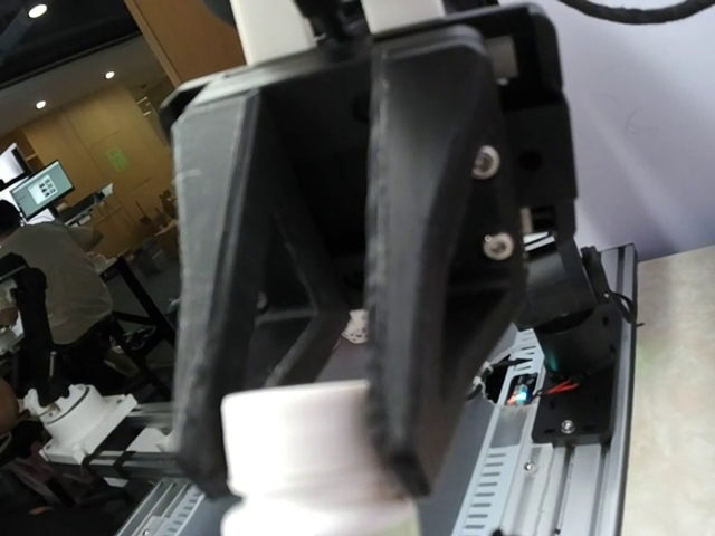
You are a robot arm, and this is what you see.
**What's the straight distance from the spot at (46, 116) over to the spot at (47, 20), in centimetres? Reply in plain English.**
The vector from the spot at (46, 116) to the spot at (47, 20) has a length of 86.9cm.

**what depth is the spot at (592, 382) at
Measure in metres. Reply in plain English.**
In this image, the depth of the spot at (592, 382) is roughly 0.484m.

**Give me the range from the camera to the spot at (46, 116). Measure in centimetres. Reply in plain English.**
The distance from the camera to the spot at (46, 116) is 404.2cm.

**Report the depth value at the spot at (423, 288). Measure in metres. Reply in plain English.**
The z-distance from the camera to the spot at (423, 288) is 0.085m.

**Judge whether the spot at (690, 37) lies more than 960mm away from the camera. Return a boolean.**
false

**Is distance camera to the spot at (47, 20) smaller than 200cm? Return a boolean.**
false

